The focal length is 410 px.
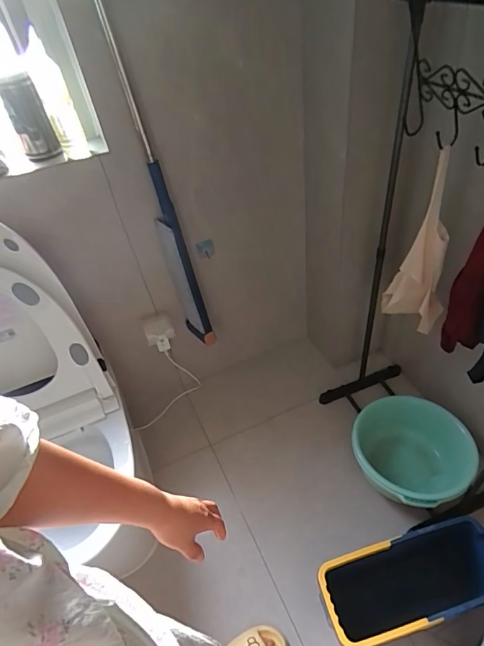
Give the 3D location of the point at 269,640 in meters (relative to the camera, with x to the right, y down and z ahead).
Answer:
(0.072, 0.846, 1.000)

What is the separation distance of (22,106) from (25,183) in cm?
16.9

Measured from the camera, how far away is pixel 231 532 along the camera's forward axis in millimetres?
1263

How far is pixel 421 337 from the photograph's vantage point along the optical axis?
1585 millimetres

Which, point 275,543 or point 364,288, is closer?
point 275,543

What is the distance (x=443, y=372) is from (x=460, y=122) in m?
0.980

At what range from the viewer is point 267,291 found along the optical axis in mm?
1711

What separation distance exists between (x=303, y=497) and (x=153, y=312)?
0.831 metres

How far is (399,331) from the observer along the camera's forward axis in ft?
5.391

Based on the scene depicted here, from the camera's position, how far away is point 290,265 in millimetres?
1617

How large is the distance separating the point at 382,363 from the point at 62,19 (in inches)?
58.27

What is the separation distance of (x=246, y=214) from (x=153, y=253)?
12.45 inches

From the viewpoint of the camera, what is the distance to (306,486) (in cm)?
136.6

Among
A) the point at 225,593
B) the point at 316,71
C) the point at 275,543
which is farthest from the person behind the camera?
the point at 275,543

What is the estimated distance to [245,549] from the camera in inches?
48.21

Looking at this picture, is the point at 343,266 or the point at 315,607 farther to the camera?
the point at 343,266

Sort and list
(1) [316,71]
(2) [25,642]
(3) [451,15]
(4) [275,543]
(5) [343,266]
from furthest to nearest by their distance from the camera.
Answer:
(5) [343,266], (4) [275,543], (1) [316,71], (3) [451,15], (2) [25,642]

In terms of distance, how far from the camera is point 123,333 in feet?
5.176

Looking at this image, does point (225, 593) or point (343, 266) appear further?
point (343, 266)

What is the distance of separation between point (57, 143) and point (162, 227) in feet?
1.024

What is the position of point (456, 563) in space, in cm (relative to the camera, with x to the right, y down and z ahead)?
(56.5, 63.2, 97.2)

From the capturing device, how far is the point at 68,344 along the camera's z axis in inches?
45.56

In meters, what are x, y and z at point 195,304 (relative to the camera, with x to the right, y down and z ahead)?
(-0.153, -0.057, 1.435)
